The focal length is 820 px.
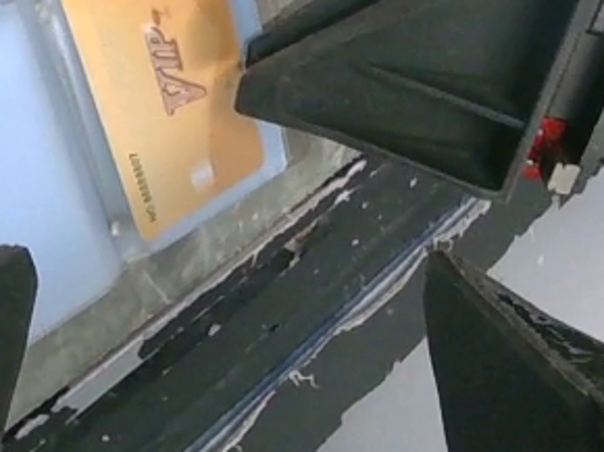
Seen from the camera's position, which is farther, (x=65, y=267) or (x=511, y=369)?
(x=65, y=267)

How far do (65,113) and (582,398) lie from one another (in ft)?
0.550

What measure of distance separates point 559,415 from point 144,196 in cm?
17.5

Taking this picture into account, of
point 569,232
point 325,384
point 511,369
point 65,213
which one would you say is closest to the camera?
point 511,369

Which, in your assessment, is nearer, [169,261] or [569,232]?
[169,261]

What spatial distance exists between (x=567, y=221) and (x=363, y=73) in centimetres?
30.5

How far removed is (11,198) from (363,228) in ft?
0.568

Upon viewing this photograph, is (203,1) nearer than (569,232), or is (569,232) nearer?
(203,1)

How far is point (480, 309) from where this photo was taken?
12.3cm

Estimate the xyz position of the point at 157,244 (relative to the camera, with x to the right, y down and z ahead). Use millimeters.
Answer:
(-46, 6, 260)

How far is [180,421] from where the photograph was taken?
309 mm

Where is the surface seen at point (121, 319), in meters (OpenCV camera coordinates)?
(-0.061, 0.031, 0.274)

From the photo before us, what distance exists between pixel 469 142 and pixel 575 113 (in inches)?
1.17

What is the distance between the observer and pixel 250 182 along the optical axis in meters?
0.281

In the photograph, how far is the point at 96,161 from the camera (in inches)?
9.16

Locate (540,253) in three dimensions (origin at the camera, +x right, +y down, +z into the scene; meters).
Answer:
(0.136, 0.015, 0.478)

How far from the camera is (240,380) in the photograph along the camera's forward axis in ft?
1.067

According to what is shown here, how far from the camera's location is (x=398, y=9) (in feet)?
0.694

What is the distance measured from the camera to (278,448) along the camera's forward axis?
1.150 ft

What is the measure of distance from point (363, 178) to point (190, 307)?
95 mm

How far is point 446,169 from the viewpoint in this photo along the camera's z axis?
23.3 cm

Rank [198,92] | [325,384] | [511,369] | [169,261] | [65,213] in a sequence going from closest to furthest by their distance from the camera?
1. [511,369]
2. [65,213]
3. [198,92]
4. [169,261]
5. [325,384]

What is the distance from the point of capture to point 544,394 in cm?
10.0
